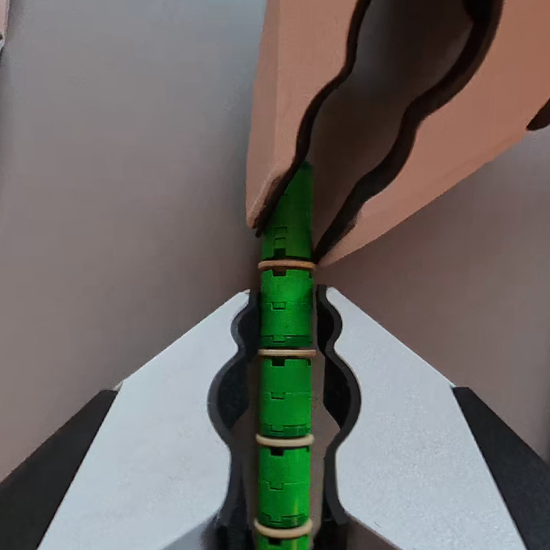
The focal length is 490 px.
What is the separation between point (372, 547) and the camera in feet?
0.206

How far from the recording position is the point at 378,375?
0.096 m

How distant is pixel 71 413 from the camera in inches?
5.48

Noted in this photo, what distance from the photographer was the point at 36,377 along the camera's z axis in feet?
0.454

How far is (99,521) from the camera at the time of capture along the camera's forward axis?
0.067 meters

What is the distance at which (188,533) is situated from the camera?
0.064 meters

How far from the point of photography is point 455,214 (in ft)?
0.584

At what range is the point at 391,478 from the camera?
72 mm

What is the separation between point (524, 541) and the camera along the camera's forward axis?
61 mm
